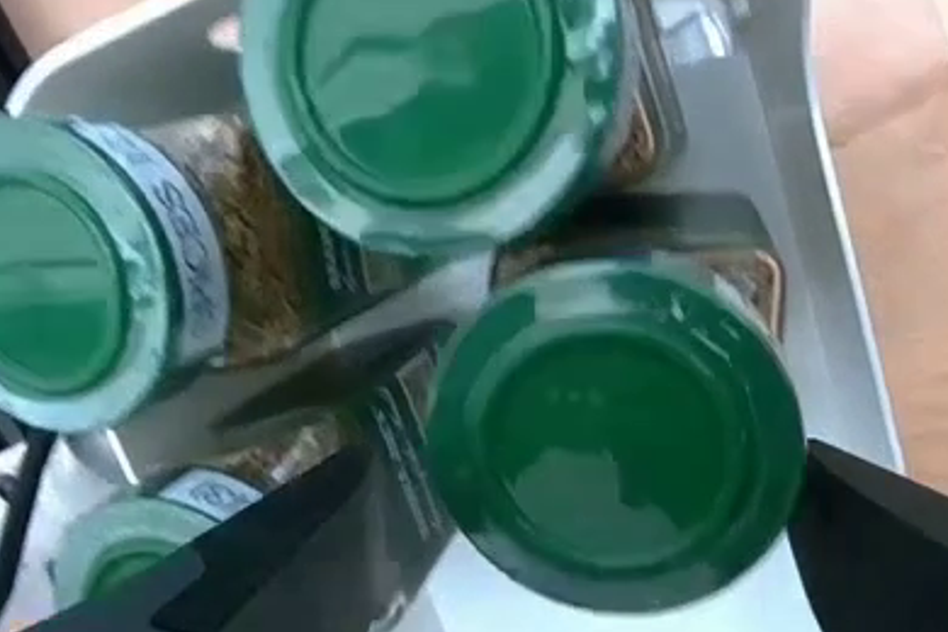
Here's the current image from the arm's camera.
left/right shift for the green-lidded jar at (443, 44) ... 16 millimeters to the left
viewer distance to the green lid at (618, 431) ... 83 millimeters
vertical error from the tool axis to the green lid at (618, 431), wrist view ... 18 millimeters up
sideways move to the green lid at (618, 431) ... 2 millimeters to the right
